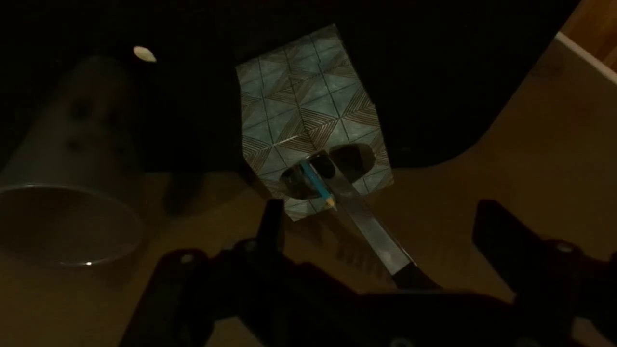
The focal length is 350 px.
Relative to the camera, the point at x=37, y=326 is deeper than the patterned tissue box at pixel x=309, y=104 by 5 centimetres.
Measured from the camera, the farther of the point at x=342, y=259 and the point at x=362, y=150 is the point at x=342, y=259.
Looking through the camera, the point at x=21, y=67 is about 33 centimetres away.
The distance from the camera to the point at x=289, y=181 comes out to 31 centimetres.
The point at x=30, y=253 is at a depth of 26 centimetres.
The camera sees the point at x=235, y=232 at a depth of 43 centimetres.
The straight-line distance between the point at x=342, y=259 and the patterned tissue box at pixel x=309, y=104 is 22 centimetres.
